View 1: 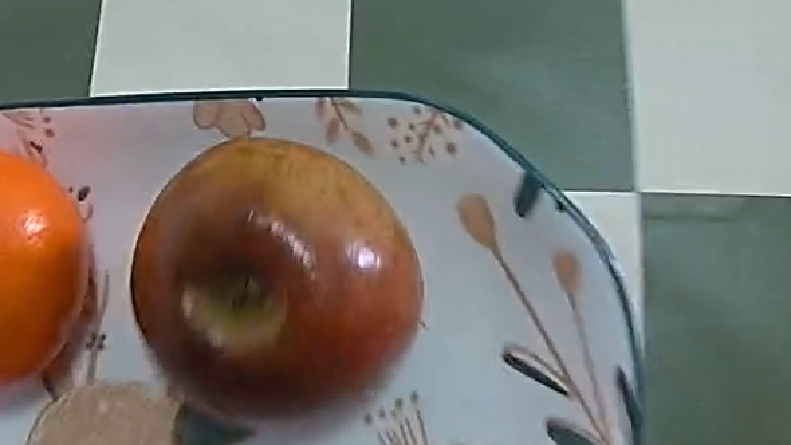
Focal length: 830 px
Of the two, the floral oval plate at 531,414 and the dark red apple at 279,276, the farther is the floral oval plate.
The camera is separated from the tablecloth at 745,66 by 0.23 m.
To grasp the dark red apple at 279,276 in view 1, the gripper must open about 0.06 m.
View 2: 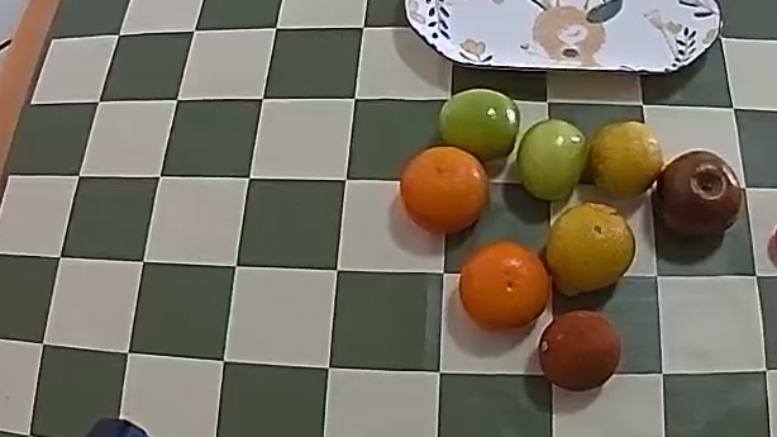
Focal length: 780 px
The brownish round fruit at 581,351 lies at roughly 0.51 m from the camera.
